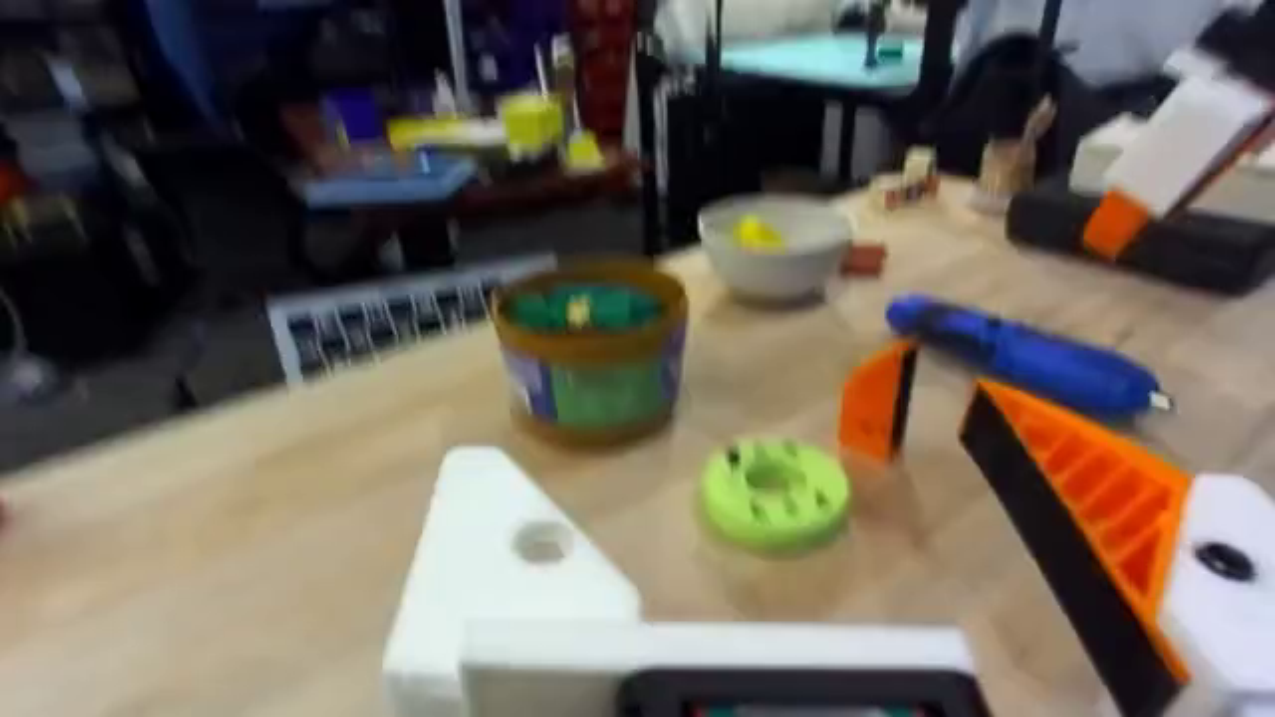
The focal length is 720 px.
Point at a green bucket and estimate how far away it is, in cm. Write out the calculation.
Pixel: (594, 359)
Edges: (509, 377), (685, 328)
Size in pixels = √((685 − 509)² + (377 − 328)²) = 183 px
Actual size ≈ 12.5 cm
Distance from the camera = focal length × actual size / size in pixels = 720 × 12.5 / 183 = 49.2 cm
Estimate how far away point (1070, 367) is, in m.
0.510
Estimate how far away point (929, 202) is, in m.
0.963
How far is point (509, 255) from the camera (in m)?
3.350
